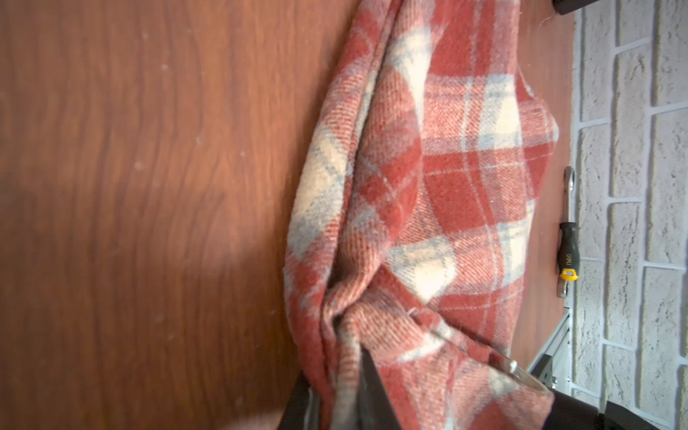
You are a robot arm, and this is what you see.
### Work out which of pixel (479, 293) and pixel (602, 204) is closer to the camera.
pixel (479, 293)

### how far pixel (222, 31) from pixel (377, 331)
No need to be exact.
~117 mm

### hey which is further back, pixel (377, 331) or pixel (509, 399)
pixel (509, 399)

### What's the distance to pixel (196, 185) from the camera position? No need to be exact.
~80 mm

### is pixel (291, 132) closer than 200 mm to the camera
yes

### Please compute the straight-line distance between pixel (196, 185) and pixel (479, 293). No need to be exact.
~163 mm

